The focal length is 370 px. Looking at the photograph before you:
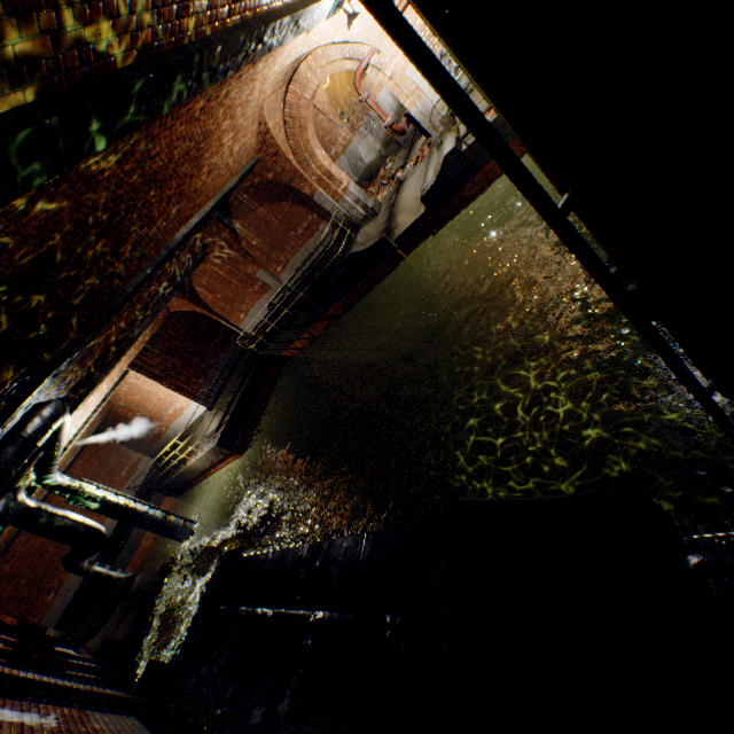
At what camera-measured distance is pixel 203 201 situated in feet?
30.7

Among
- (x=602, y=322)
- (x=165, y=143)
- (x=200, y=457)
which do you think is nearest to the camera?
(x=165, y=143)

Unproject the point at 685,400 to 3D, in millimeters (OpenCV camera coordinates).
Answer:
(6436, 684, 7422)

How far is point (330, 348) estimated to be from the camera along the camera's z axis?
1678 centimetres

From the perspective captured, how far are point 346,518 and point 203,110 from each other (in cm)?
1304

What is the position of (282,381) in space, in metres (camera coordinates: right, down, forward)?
(-4.17, 0.71, 18.16)

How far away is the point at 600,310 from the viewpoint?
392 inches

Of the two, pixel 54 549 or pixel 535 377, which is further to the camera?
pixel 54 549

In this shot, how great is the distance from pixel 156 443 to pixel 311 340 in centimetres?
1282

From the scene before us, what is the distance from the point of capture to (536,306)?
1165 centimetres

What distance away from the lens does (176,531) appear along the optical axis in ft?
48.3

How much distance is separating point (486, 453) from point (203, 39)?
34.4 feet

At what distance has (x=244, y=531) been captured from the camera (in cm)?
2041

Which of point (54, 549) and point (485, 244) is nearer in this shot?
point (485, 244)

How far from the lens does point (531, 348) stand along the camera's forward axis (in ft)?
37.1

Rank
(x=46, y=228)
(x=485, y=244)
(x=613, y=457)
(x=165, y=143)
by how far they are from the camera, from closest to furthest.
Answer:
(x=46, y=228)
(x=165, y=143)
(x=613, y=457)
(x=485, y=244)

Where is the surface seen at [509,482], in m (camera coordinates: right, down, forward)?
(3.70, 2.99, 9.52)

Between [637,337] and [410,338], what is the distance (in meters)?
8.06

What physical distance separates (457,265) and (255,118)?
7.48 metres

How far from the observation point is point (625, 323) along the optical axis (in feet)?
30.6

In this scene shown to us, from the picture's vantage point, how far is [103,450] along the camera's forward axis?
22.6m

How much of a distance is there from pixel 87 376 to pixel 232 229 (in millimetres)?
8409

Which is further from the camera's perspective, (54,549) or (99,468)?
(99,468)
